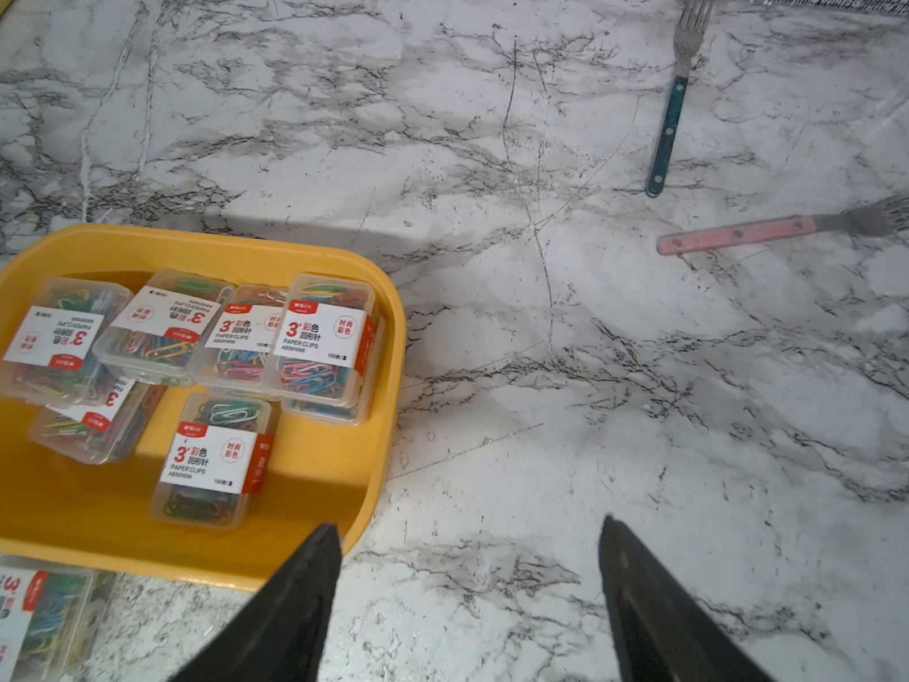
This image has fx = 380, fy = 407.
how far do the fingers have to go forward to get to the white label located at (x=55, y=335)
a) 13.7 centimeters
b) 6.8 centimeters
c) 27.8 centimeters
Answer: a) 13.7 centimeters
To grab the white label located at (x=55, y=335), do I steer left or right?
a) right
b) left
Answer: b) left
